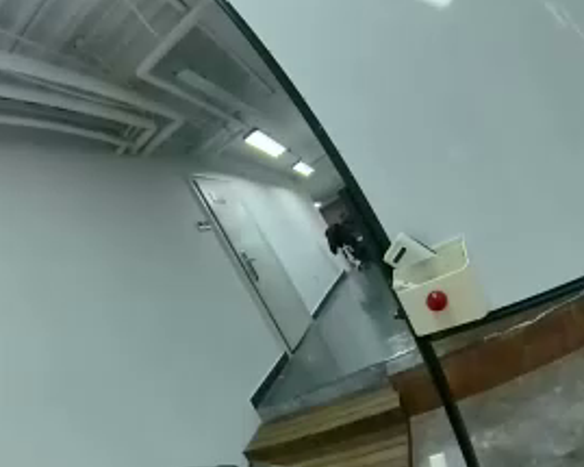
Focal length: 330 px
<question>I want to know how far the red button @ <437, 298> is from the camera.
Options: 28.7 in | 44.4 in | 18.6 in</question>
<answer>18.6 in</answer>
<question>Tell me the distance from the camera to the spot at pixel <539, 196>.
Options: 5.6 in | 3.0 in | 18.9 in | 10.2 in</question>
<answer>18.9 in</answer>
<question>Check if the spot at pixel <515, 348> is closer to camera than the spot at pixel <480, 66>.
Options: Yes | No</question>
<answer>No</answer>
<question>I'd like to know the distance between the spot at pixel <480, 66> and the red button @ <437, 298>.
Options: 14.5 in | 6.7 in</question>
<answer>14.5 in</answer>
